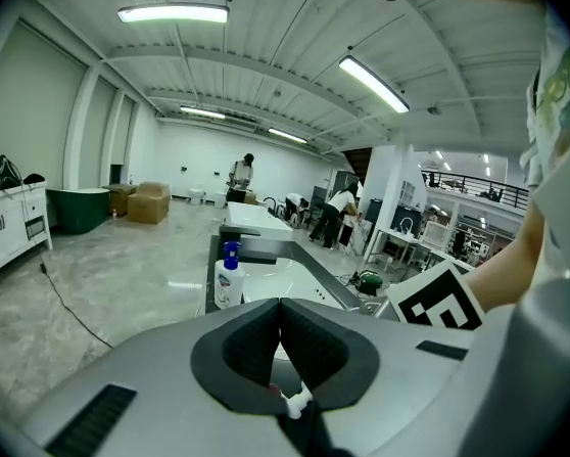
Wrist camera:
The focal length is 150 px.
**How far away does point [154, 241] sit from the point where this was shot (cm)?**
Roughly 192.6 centimetres.

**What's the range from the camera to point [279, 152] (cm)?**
Approximately 502.8 centimetres.

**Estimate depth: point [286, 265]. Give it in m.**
0.706 metres.

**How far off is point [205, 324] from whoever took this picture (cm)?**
I'd say 6.5 centimetres.

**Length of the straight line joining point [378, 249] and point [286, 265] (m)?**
Approximately 3.291 metres.

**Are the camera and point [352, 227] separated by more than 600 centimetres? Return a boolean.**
false

